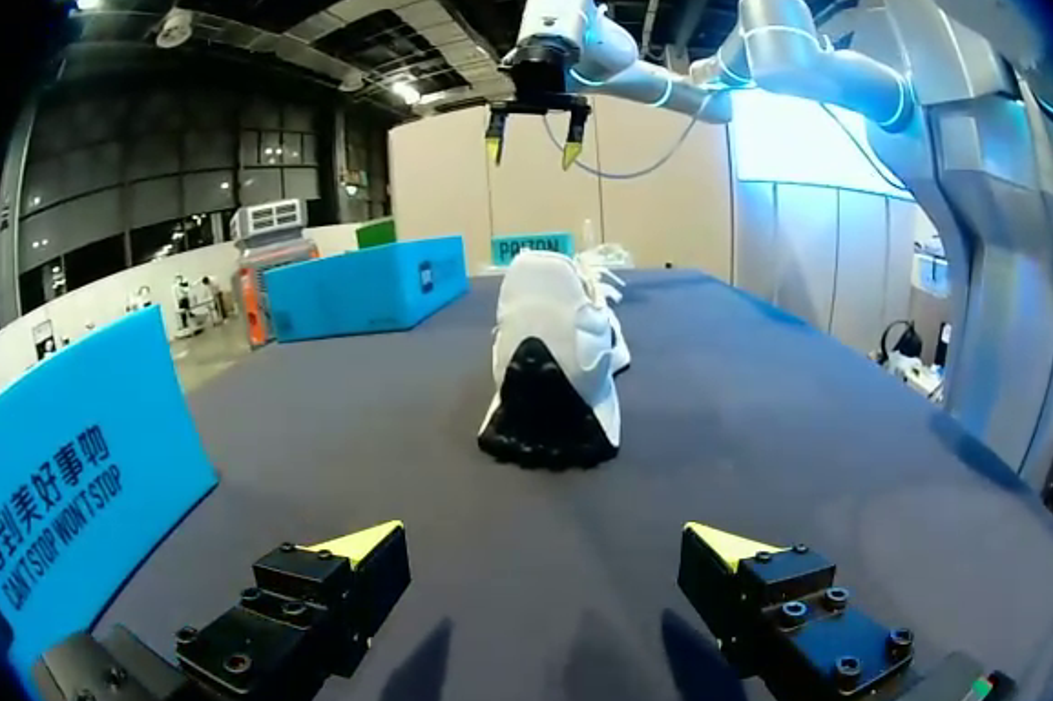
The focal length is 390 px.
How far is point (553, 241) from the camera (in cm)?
189.7
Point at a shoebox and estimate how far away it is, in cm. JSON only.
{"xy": [389, 287], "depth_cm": 55.8}
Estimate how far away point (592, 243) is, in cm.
220.2
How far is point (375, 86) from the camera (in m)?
4.651
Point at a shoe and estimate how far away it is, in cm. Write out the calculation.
Position in the image: (552, 418)
Edge pixels: (544, 466), (575, 263)
Size in the image = √((575 − 544)² + (466 − 263)²) = 205 px
True size ≈ 11.9 cm
Depth = focal length × true size / size in the image = 390 × 11.9 / 205 = 22.6 cm
